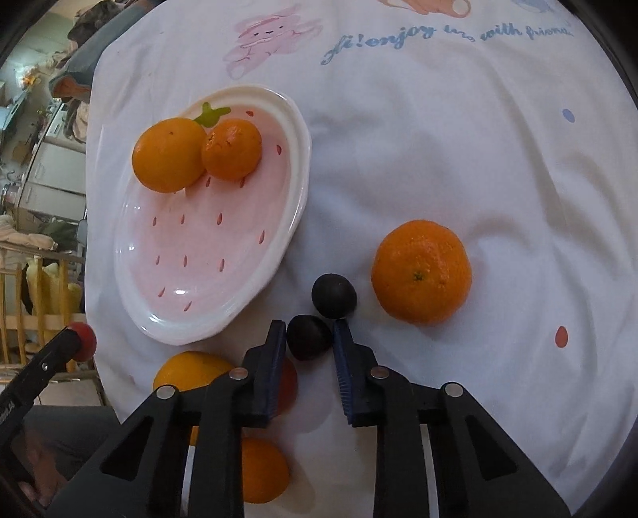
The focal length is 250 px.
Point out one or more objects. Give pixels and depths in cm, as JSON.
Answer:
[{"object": "dark plum", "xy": [308, 337], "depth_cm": 11.6}, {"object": "small mandarin", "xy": [232, 150], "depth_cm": 13.3}, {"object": "red fruit", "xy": [287, 385], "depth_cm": 11.5}, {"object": "pink strawberry-shaped plate", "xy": [295, 167], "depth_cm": 12.2}]

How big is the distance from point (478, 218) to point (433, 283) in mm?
48

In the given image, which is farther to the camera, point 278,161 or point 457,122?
point 278,161

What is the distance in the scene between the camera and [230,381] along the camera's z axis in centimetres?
7.4

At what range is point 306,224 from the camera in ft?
0.43

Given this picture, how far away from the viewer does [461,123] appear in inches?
3.83

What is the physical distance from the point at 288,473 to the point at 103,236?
11.43 inches

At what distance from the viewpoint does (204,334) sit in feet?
0.40

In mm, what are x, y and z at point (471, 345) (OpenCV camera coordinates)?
(72, 36, 89)

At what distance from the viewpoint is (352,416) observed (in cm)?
6.6

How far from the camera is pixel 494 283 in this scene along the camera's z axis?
3.50 inches

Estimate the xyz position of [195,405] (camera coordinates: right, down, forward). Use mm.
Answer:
(-38, 47, 66)

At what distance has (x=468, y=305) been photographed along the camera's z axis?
0.09m

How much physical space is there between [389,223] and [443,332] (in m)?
0.06

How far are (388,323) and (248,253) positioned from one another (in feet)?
0.30

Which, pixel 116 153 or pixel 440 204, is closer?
pixel 440 204

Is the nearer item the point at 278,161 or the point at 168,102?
the point at 278,161

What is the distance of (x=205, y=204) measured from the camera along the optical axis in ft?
0.57
